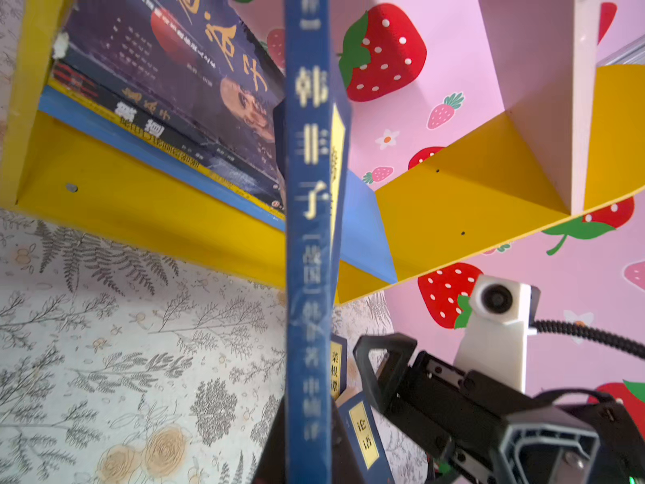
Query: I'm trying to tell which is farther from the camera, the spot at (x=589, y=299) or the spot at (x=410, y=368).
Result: The spot at (x=589, y=299)
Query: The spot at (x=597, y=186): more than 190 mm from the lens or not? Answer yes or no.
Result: Yes
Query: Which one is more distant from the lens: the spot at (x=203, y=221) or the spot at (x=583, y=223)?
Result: The spot at (x=583, y=223)
